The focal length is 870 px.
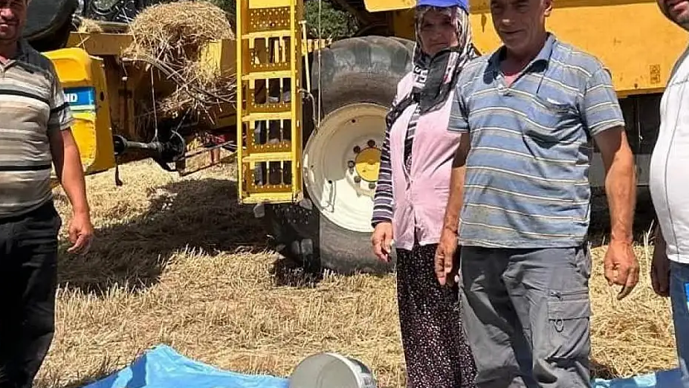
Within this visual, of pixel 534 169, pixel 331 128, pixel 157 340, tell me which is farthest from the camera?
pixel 331 128

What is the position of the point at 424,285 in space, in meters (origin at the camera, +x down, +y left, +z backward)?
(0.34, -0.29, -3.22)

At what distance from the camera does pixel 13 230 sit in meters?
2.88

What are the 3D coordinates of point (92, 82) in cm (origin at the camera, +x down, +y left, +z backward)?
(-64, 145, -499)

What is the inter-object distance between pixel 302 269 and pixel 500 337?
284 centimetres

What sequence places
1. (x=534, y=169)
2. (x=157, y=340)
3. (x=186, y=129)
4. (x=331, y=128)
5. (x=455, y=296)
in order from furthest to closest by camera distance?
(x=186, y=129) → (x=331, y=128) → (x=157, y=340) → (x=455, y=296) → (x=534, y=169)

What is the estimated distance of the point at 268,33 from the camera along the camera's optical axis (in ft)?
16.3

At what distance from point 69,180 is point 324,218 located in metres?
2.31

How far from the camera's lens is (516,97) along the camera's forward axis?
247cm

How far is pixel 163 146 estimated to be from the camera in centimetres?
611

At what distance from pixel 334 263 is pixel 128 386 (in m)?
1.95

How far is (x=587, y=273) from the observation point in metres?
2.53

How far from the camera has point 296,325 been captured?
14.8ft

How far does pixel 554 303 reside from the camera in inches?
96.8

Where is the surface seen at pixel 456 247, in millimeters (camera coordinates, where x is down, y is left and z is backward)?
(172, -359, -2780)

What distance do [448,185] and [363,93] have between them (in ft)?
7.47

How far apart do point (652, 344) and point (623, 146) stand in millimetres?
1846

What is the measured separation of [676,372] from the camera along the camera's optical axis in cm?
317

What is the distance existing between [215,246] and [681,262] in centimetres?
463

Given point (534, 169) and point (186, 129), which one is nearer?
point (534, 169)

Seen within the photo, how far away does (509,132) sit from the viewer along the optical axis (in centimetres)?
248

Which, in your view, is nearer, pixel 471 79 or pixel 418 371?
pixel 471 79

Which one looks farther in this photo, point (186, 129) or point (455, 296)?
point (186, 129)
